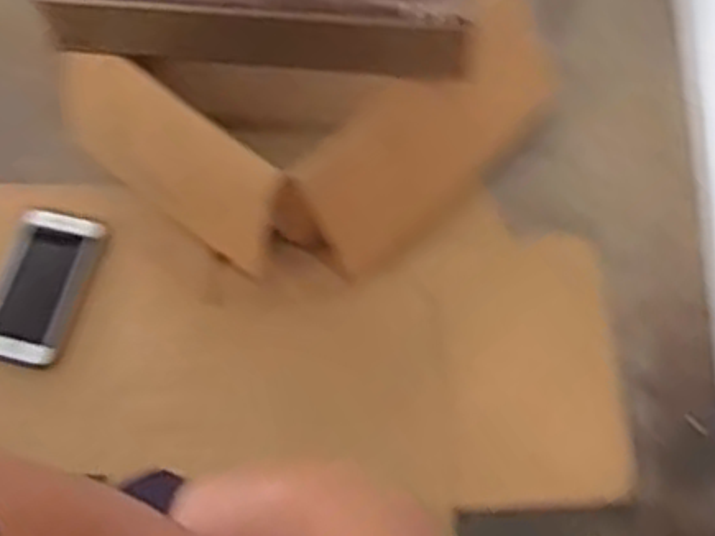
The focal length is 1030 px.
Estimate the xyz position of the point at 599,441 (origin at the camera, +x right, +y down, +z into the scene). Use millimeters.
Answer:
(213, 153, 905)

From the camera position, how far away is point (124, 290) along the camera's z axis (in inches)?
38.86

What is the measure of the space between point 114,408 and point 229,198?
227 mm

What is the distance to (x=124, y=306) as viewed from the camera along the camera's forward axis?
0.979 metres

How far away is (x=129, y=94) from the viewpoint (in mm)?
1039

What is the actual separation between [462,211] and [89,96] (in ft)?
1.306

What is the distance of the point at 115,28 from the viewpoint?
0.910 m

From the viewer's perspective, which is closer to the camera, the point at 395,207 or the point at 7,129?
the point at 395,207

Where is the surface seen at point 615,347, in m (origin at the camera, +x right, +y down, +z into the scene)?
(0.235, 0.073, 0.938)

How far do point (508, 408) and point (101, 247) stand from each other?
41.9 centimetres

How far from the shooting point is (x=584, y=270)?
3.185 ft

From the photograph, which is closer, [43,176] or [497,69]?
[497,69]

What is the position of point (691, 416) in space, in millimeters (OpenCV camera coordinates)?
(291, 130, 897)

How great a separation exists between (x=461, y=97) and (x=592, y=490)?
35.9cm

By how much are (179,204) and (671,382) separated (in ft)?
1.602

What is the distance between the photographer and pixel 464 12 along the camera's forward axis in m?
0.865

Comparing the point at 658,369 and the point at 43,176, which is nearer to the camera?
the point at 658,369

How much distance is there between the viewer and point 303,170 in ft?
2.897

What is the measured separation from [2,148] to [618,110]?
25.20 inches

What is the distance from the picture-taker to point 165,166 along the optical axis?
100.8cm

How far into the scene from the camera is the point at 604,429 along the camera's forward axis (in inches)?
35.79
